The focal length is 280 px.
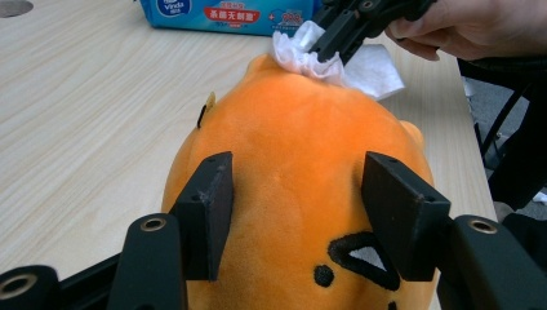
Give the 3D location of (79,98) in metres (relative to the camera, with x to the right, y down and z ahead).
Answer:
(-0.161, -0.047, 0.232)

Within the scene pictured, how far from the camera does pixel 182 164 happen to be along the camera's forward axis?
101mm

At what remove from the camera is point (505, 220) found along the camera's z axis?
30.7 cm

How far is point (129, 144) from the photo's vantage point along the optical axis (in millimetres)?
206

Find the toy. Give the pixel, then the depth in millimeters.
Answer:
(303, 136), 97 millimeters

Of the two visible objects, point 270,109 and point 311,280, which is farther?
point 270,109

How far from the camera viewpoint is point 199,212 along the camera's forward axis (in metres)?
0.065

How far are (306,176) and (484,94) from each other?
5.689 feet

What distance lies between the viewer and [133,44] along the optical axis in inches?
11.53

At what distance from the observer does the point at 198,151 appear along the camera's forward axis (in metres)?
0.099

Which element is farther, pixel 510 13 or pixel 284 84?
pixel 510 13

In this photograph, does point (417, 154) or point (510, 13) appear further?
point (510, 13)

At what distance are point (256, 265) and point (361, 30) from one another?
0.135 metres

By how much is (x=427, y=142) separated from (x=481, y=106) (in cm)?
143.1

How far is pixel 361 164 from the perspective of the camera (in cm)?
9.9

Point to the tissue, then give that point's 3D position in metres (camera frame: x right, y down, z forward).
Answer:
(299, 54), at (0.013, -0.047, 0.131)

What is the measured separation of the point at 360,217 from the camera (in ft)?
0.298

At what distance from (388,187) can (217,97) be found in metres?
0.200

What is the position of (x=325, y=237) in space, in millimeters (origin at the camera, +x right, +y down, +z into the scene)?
(16, 25, 85)
